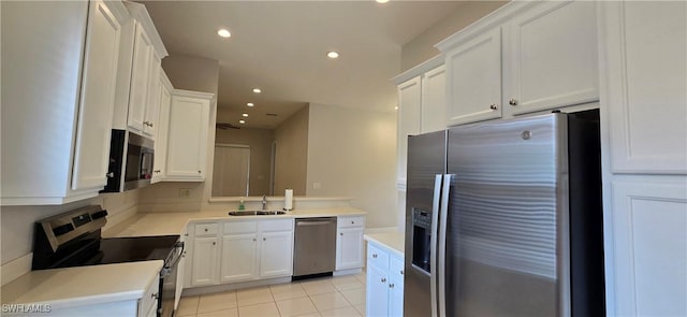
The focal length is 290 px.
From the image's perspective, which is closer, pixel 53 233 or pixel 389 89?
pixel 53 233

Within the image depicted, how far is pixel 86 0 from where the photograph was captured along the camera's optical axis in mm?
1286

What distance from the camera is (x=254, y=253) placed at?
344 centimetres

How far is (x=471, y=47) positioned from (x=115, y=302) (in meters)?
2.22

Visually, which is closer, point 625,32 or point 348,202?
point 625,32

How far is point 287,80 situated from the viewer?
452cm

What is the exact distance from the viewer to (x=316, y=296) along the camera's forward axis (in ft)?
10.8

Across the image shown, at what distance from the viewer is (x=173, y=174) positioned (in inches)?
130

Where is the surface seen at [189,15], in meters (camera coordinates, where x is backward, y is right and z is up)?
(-2.70, -1.41, 1.31)

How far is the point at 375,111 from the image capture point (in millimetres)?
6512

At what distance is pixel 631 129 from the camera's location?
0.94 metres

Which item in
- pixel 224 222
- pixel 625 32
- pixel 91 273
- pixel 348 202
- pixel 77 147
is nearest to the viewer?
pixel 625 32

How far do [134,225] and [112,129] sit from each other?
1.46m

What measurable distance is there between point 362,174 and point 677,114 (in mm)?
5559

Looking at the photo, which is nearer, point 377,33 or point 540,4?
point 540,4

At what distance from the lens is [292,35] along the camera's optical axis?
3.06m

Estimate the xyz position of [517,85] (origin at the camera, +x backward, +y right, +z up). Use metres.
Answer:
(-1.46, 0.87, 0.36)

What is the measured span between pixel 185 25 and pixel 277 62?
3.84 ft

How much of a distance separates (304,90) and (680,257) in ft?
15.6

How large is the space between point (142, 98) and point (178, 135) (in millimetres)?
1398

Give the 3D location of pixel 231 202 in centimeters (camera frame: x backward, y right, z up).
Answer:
(-392, -149, -59)

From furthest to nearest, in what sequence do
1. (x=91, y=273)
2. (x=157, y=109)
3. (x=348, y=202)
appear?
(x=348, y=202) → (x=157, y=109) → (x=91, y=273)

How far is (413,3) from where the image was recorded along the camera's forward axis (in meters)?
2.43
